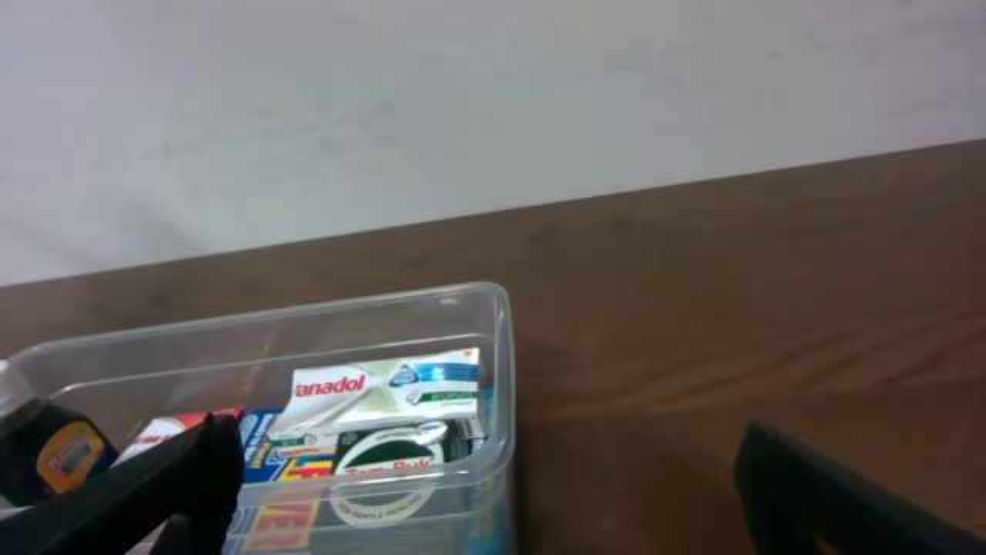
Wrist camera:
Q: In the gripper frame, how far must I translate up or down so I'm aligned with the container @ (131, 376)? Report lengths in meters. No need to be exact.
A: 0.13 meters down
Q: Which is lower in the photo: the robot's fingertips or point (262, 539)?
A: point (262, 539)
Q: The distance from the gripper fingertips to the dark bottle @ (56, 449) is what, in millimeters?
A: 355 millimeters
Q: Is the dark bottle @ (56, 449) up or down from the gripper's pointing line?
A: down
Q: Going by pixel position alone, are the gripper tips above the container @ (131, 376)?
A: no
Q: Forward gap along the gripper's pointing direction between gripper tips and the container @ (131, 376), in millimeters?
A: 201 millimeters
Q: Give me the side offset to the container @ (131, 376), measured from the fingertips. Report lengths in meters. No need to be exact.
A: 0.24 meters left
